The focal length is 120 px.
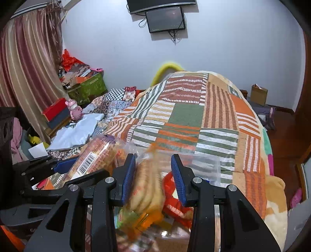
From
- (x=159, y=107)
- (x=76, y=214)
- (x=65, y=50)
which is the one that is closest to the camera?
(x=76, y=214)

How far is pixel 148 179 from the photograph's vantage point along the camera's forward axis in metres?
0.097

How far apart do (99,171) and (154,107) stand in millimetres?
367

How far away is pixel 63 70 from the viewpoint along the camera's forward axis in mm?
1383

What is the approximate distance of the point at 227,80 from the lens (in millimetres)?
551

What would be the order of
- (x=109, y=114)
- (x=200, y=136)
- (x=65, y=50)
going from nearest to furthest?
(x=200, y=136) → (x=109, y=114) → (x=65, y=50)

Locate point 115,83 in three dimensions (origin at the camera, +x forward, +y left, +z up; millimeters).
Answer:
(1679, 551, 688)

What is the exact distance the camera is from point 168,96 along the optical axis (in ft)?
1.544

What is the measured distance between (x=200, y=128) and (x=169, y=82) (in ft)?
1.033

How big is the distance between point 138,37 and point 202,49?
0.762m

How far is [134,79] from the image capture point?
61.27 inches

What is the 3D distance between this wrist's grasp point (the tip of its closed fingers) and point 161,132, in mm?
238

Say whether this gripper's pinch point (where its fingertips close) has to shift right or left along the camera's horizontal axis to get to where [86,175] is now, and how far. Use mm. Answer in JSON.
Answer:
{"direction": "left", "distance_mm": 68}

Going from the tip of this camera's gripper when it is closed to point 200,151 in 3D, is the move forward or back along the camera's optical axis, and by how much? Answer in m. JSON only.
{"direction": "forward", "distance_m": 0.171}

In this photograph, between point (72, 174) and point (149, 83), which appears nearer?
point (72, 174)

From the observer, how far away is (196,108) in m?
0.404

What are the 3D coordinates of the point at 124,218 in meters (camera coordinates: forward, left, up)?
(0.080, 0.023, -0.077)

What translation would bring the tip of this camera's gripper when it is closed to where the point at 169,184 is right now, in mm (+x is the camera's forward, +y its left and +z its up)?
(12, -22, -35)

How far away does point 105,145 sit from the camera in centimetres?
13.5

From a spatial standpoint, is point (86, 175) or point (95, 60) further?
point (95, 60)

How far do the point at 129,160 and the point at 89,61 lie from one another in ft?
6.613

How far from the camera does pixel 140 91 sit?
952 millimetres

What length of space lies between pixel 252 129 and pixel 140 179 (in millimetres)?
401

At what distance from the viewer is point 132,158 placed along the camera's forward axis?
0.110 meters

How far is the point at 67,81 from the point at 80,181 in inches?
71.86

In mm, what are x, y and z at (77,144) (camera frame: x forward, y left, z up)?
(592, 427, -94)

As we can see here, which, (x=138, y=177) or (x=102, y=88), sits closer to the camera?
(x=138, y=177)
